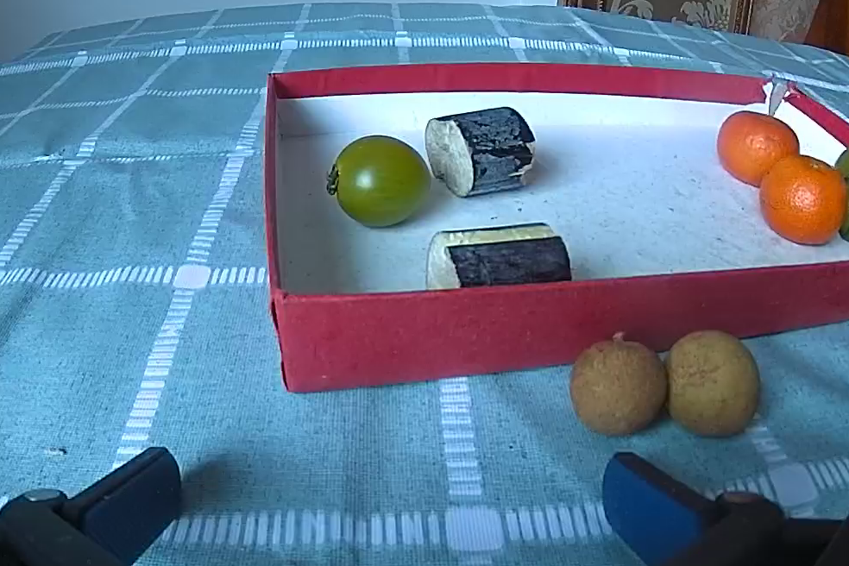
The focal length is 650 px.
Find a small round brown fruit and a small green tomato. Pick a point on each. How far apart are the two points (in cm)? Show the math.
Small round brown fruit: at (615, 377), depth: about 15.3 cm
Small green tomato: at (380, 179), depth: about 22.0 cm
Difference in the image plane: about 8.6 cm
Depth difference = 22.0 - 15.3 = 6.7 cm
Total distance = sqrt(difference in the image plane^2 + depth difference^2) = sqrt(8.6^2 + 6.7^2) = 10.9 cm
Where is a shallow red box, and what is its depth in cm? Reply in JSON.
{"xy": [672, 249], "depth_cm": 23.4}
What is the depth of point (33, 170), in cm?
29.1
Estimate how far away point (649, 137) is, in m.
0.32
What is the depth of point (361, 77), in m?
0.30
